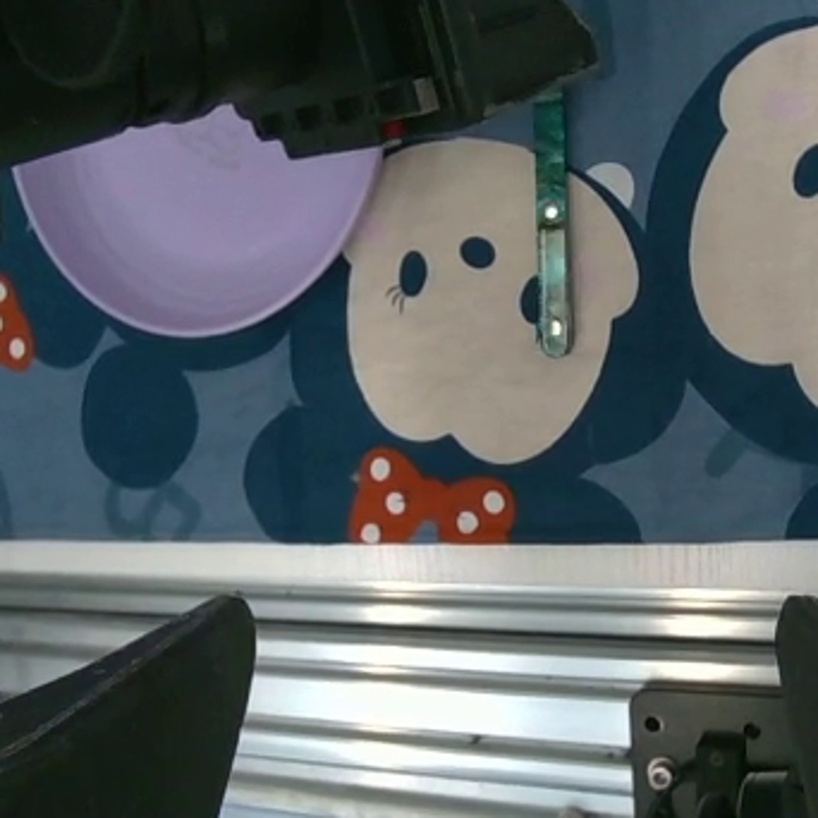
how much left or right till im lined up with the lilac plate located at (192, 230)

left 153 mm

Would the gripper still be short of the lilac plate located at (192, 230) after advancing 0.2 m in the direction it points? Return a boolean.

true

